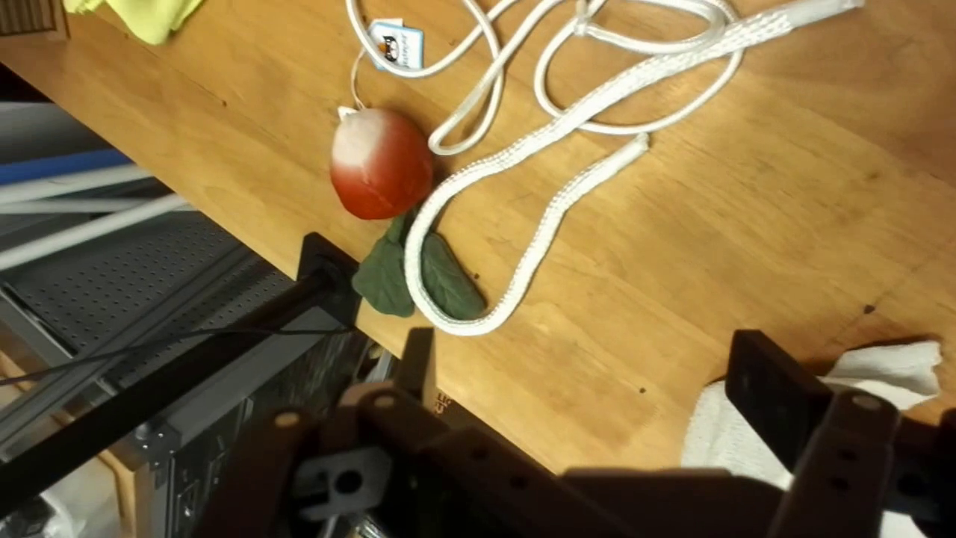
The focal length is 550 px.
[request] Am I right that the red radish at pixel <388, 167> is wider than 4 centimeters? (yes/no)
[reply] Yes.
